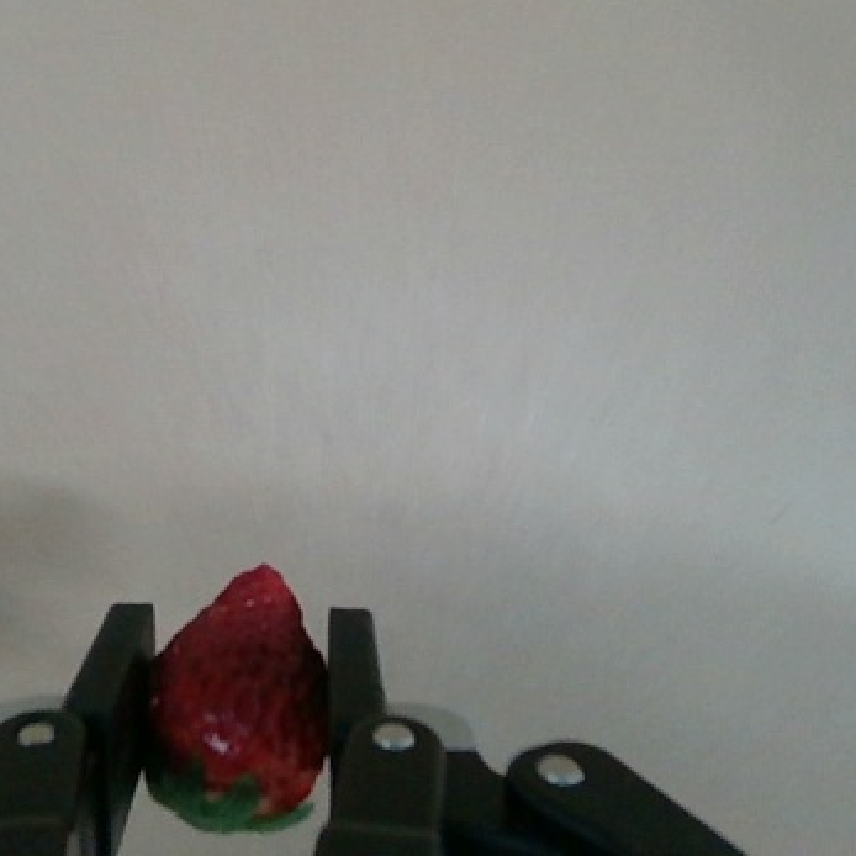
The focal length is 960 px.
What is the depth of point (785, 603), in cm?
31.2
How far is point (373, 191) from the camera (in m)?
0.264
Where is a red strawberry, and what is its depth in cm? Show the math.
Position in the image: (238, 709)
Edges: (238, 576), (238, 830)
Size in the image = 830 - 576 = 254 px
Actual size: about 3.8 cm
Distance from the camera = focal length * actual size / size in the image = 960 * 3.8 / 254 = 14.4 cm
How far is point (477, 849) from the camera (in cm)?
10.7
